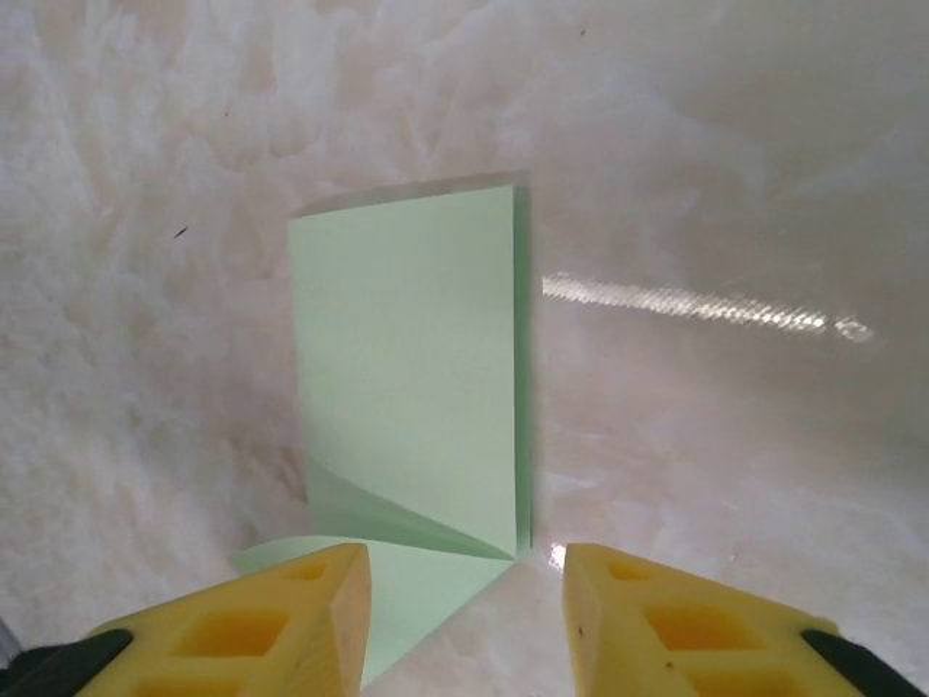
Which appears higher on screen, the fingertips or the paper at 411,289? The paper at 411,289.
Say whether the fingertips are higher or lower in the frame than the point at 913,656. Higher.
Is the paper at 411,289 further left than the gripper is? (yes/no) Yes.
